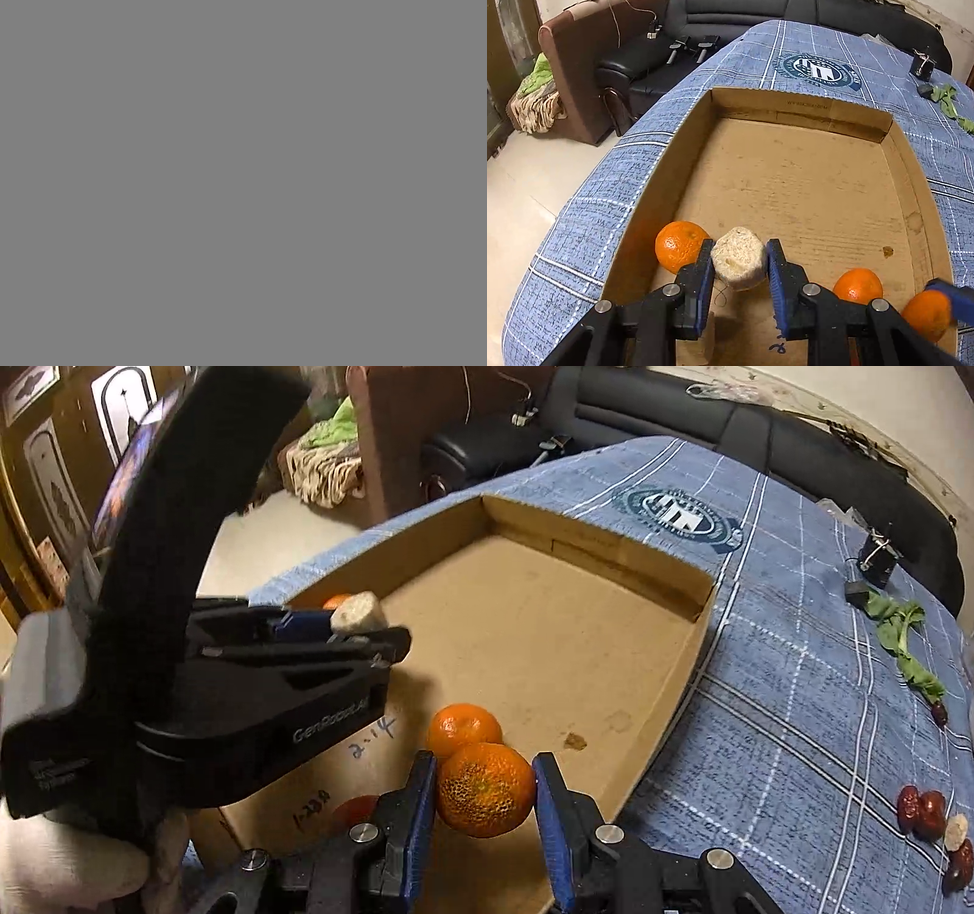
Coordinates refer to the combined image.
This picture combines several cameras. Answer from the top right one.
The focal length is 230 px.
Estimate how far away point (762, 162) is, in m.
0.201
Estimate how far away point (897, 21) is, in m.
0.803
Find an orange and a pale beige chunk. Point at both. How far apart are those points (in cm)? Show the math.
Orange: pixel (681, 244), depth ≈ 12.2 cm
Pale beige chunk: pixel (738, 257), depth ≈ 9.6 cm
Difference across the image ≈ 3.2 cm
Depth difference = 12.2 - 9.6 = 2.6 cm
Distance = √(difference across the image² + depth difference²) = √(3.2² + 2.6²) = 4.1 cm
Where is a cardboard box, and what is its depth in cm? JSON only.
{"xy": [802, 109], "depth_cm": 22.3}
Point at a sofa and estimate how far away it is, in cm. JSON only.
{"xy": [653, 75], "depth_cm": 105.8}
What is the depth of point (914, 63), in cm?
37.2
